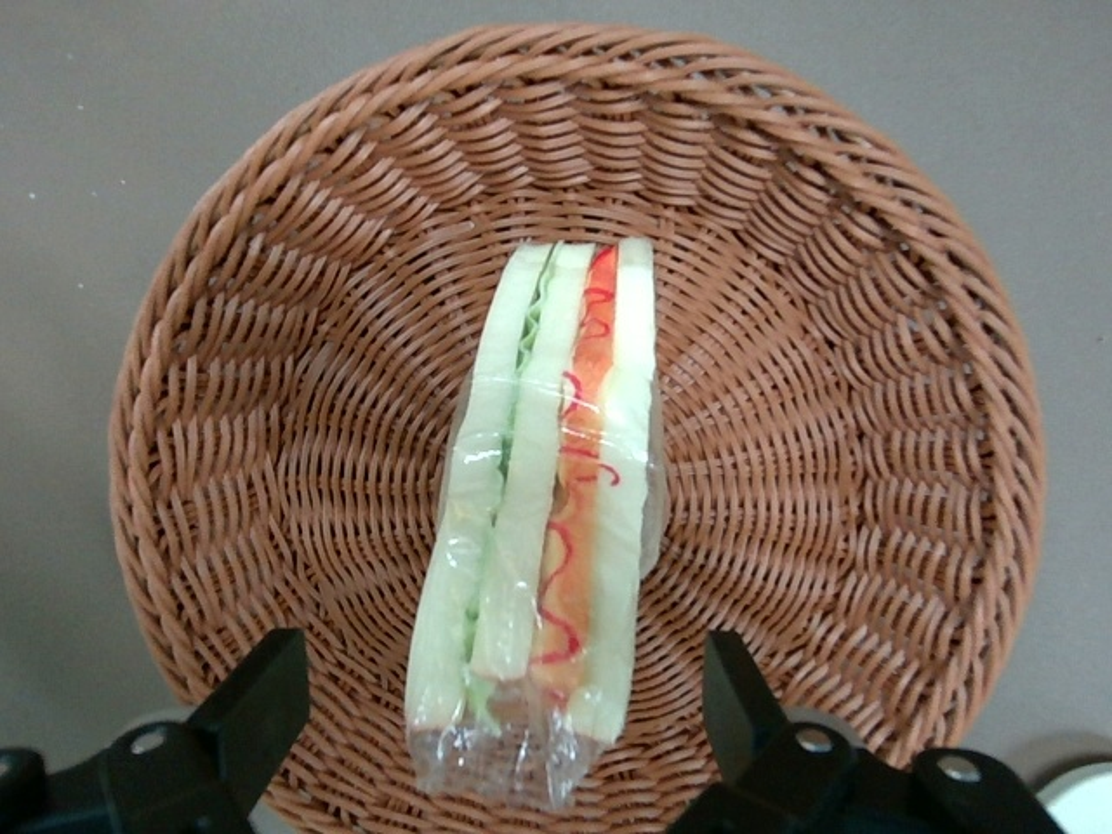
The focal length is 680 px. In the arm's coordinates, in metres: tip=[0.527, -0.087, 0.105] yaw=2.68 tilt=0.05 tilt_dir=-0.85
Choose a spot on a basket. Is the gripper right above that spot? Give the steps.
Basket: pixel (855, 442)
Spot straight below the gripper: (510, 641)
Error right in the picture ≈ 0.117 m
Error up in the picture ≈ 0.032 m
Picture right, in the arm's axes = (cos(yaw), sin(yaw)) = (cos(2.68), sin(2.68)) = (-0.895, 0.445)
Picture up, in the arm's axes = (-sin(yaw), cos(yaw)) = (-0.445, -0.895)
Move = error right * picture right + error up * picture up = 0.117 * (-0.895, 0.445) + 0.032 * (-0.445, -0.895) = (-0.119, 0.023) m
New position = tip + move = (0.527, -0.087) + (-0.119, 0.023) = (0.408, -0.064) m
Distance to move = sqrt((-0.119)^2 + 0.023^2) = 0.121 m
Lined up (within 0.02 m)? 0.121 >= 0.02, so no
